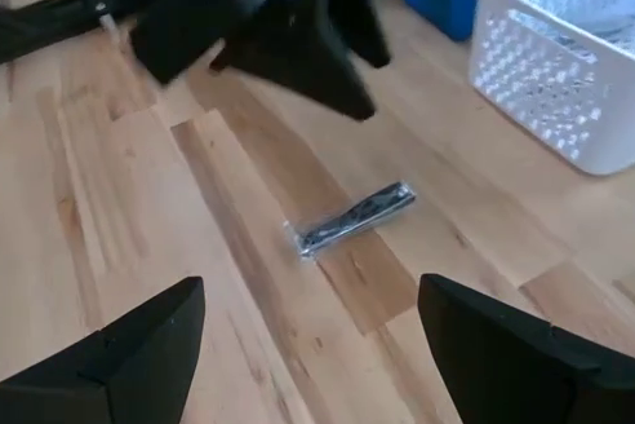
Depth aside, aligning with the white basket @ (576,65) needs a move of 15.7 cm right and 5.4 cm up.
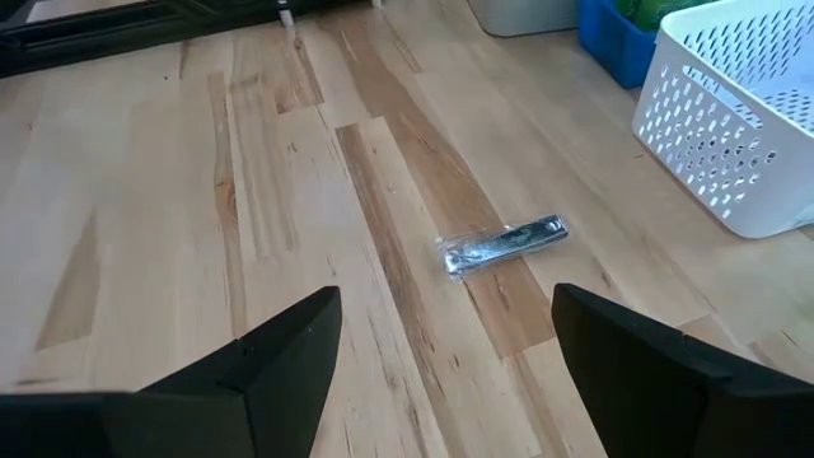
Depth aside, aligning with the white basket @ (725,110) needs a move of 17.4 cm right and 3.7 cm up.
